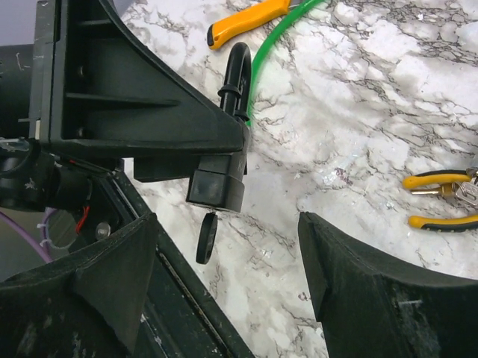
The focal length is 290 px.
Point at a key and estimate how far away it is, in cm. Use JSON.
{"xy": [207, 237], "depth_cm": 15.3}
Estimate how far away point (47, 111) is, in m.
0.123
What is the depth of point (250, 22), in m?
0.401
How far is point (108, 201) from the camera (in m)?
0.448
